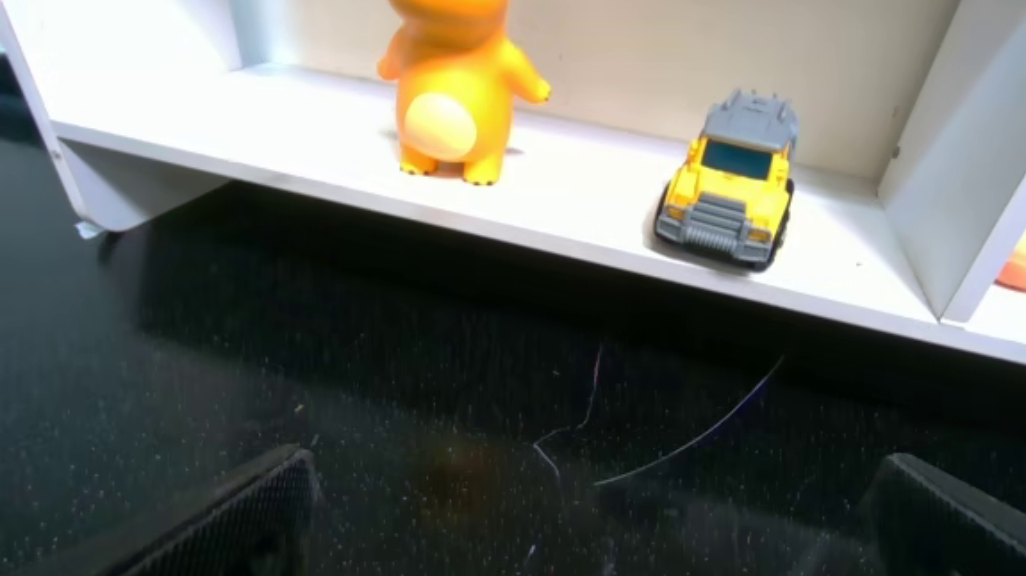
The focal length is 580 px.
Question: Would it be wrong to say the yellow truck is in the left half of the picture?
A) yes
B) no
Answer: A

Question: Which is nearer the right edge of the frame, the orange duck or the yellow truck?
A) the orange duck
B) the yellow truck
Answer: B

Question: Ranked by vertical place in the image, with rank 1 nearest the top edge, which of the orange duck or the yellow truck has the higher-numbered rank?
A) the orange duck
B) the yellow truck
Answer: B

Question: With a dark bar growing down from the image's top, would the yellow truck stay uncovered longer than the orange duck?
A) yes
B) no
Answer: A

